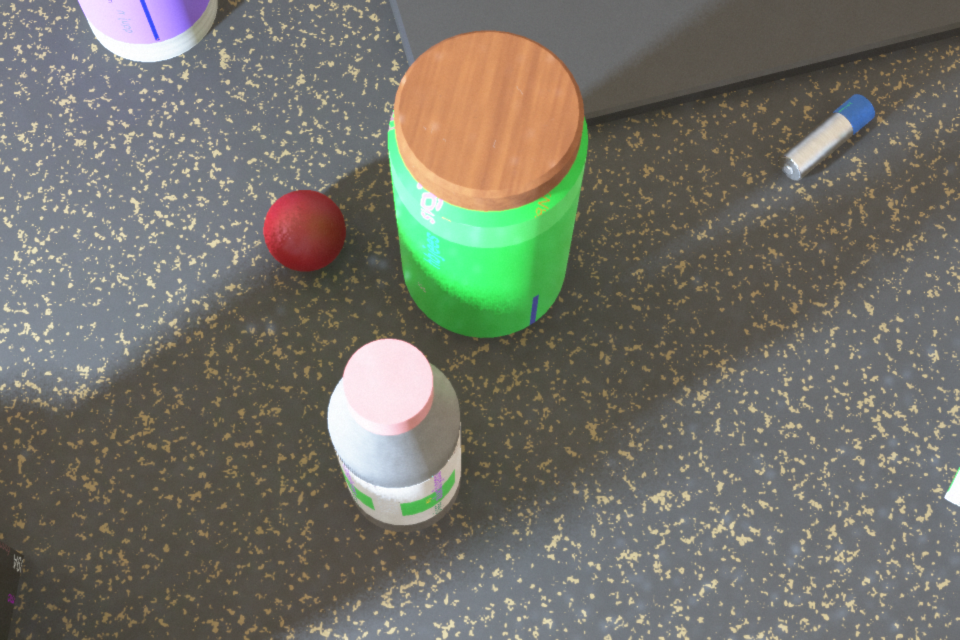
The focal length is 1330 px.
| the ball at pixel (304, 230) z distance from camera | 57.0 cm |
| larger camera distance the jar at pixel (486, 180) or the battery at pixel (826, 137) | the battery |
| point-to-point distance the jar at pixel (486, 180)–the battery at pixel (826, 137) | 22.1 cm |
